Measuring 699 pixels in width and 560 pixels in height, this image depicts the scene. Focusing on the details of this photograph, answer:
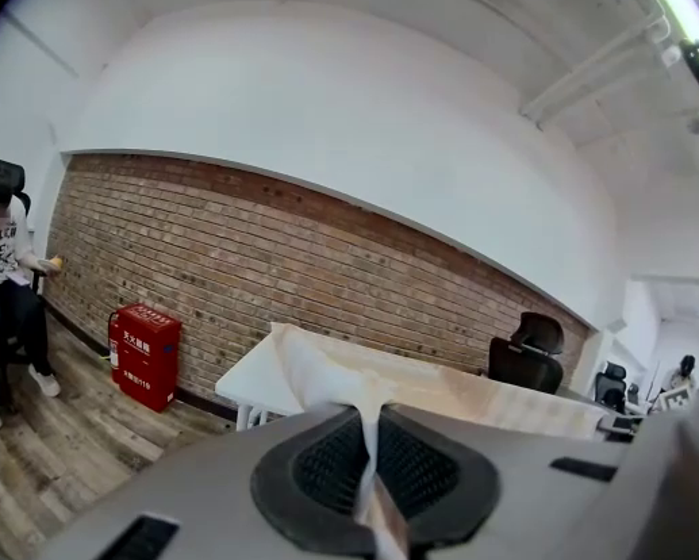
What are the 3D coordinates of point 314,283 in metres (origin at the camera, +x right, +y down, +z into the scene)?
(-0.189, 0.017, 1.094)

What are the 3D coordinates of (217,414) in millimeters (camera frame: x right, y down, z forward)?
(-864, 828, 1026)

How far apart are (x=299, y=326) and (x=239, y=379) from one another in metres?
0.69

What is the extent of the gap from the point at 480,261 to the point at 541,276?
0.51 meters

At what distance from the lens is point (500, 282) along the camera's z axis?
1.22 metres

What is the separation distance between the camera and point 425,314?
1.16 meters

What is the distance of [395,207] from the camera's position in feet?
3.27

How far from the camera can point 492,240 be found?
1059 millimetres

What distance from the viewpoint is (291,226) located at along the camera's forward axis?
1.08 metres

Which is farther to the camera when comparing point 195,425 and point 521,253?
point 521,253

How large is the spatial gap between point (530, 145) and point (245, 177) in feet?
6.57

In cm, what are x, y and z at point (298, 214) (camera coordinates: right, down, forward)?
(-27.7, -35.5, 108.4)

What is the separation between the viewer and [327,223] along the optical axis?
109.9 centimetres

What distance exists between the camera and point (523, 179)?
1086 millimetres

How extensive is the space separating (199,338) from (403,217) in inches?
52.10

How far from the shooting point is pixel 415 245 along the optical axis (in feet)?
3.76

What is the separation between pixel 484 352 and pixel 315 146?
1648mm

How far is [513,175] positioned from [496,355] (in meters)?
1.19

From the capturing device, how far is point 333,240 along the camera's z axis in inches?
43.40
